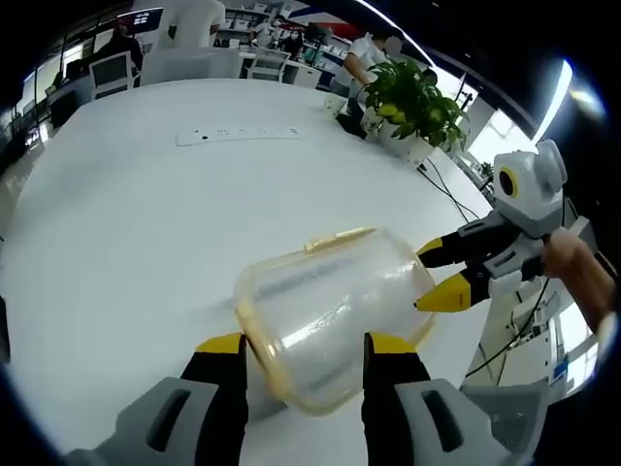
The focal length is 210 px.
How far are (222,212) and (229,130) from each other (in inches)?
8.92

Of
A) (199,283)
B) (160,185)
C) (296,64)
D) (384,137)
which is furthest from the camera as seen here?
(296,64)

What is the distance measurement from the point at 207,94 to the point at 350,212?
0.560m

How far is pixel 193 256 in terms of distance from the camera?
0.610ft

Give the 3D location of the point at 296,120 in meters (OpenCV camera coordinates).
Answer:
(-0.028, -0.318, 0.484)

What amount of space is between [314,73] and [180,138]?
129.45 inches

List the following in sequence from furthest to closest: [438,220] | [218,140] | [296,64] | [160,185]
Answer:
[296,64]
[438,220]
[218,140]
[160,185]

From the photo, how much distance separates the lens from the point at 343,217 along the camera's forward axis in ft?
0.988

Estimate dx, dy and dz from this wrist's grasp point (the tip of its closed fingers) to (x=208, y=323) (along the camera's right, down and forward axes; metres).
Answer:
(-0.084, 0.023, 0.031)

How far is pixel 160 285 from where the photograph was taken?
155mm

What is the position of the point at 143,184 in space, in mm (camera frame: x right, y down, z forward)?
(-224, -75, 207)

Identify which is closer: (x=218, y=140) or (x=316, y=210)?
(x=316, y=210)

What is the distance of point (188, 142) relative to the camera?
0.288 metres

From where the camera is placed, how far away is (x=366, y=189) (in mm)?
380

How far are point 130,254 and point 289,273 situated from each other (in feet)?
0.566

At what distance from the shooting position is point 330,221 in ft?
0.937

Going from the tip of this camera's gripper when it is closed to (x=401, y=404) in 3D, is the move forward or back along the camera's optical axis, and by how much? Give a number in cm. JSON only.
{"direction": "back", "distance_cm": 8.0}

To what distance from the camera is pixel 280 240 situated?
237mm

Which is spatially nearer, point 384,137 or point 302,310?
point 302,310

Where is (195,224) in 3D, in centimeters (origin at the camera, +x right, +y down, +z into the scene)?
(-12.6, -1.7, 20.7)

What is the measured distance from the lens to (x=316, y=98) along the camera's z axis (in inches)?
29.25

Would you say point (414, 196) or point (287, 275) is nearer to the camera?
point (287, 275)

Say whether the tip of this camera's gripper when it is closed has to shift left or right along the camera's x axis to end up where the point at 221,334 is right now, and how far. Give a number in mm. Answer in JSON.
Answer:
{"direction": "left", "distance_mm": 72}

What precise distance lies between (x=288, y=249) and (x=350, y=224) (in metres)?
0.112

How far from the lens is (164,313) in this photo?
143mm

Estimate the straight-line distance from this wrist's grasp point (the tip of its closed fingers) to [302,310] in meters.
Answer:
0.007

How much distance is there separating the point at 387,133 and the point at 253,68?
2.822 m
